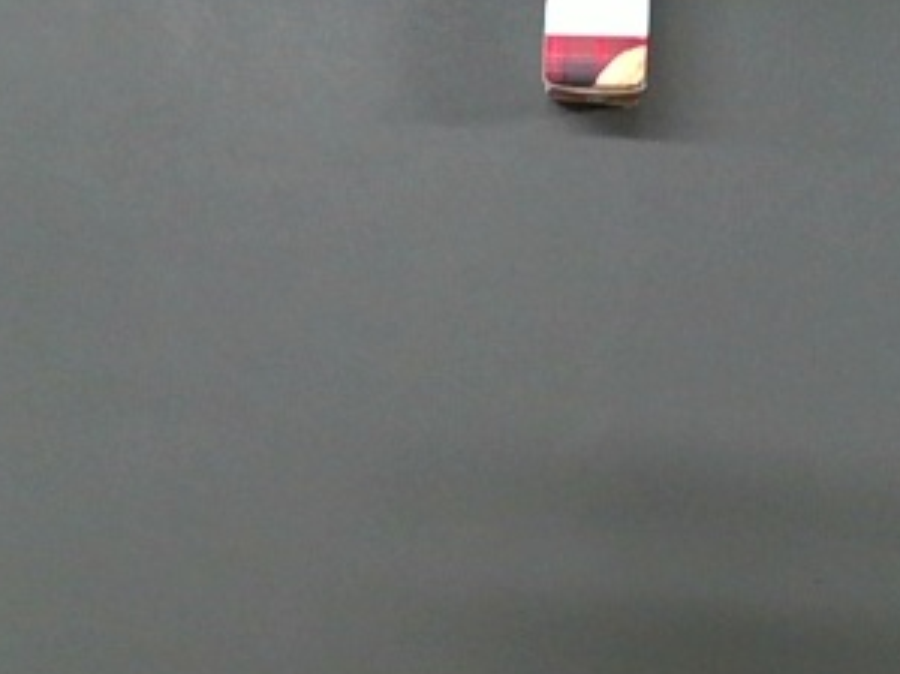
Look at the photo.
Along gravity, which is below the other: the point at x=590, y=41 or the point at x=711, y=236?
point at x=711, y=236

